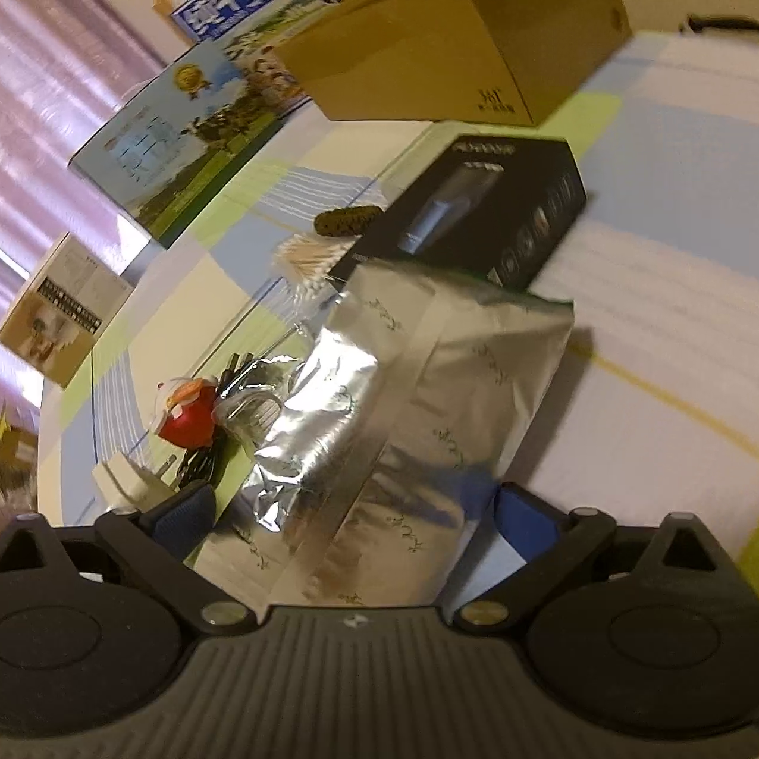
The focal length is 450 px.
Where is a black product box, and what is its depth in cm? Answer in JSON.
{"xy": [492, 207], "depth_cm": 18.6}
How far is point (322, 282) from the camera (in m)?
0.278
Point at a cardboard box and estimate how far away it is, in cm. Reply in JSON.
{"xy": [429, 60], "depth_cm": 28.0}
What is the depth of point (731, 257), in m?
0.143
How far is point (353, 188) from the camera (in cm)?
37.4
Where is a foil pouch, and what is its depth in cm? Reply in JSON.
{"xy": [416, 395], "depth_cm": 13.2}
